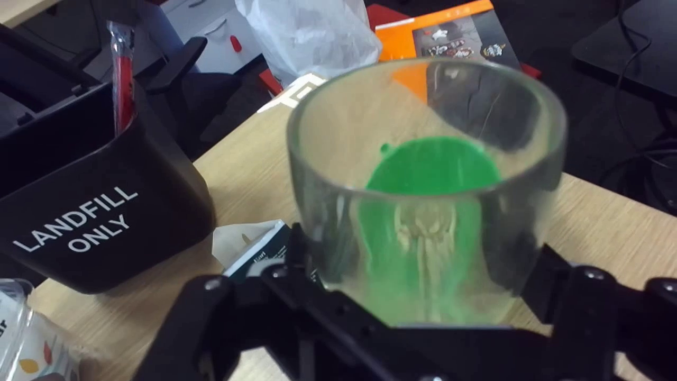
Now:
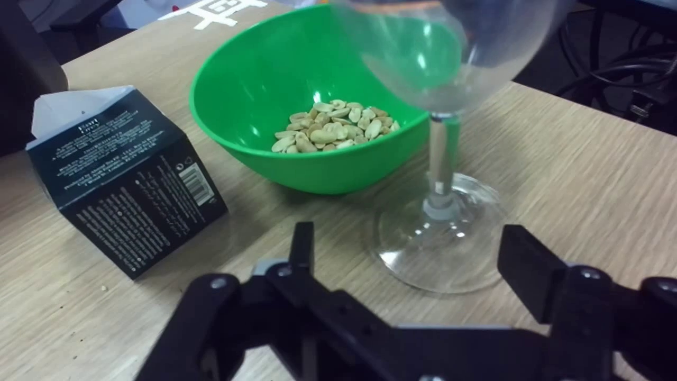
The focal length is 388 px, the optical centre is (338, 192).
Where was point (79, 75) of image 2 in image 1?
[209, 174]
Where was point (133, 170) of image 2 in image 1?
hidden
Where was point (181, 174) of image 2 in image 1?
hidden
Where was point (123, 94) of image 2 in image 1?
[276, 228]
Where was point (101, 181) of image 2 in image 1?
hidden
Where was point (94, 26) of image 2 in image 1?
[180, 83]
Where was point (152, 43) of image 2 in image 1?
[258, 137]
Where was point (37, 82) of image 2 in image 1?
[198, 203]
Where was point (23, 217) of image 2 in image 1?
hidden
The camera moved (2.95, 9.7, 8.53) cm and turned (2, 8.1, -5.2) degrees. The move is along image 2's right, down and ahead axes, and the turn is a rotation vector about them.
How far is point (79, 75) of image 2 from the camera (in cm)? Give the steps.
Match in image 1: (209, 174)
Lens distortion: small
Corrected for the turn = (209, 174) rotated by (-2, -8.1, 5.2) degrees = (147, 172)
Disparity in y = 172 - 75 = 97 px
Pixels from centre = 172 - 192 = -20 px
Depth = (focal length * move down - pixels from centre * move ahead) / disparity = (388 * 9.7 - (-20) * 8.53) / 97 = (3763.6 - (-170.6)) / 97 = 3934.2 / 97 = 40.6 cm
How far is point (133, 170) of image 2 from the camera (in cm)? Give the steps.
Match in image 1: hidden, so can't triangulate
Depth by eye ≈ 19.6 cm
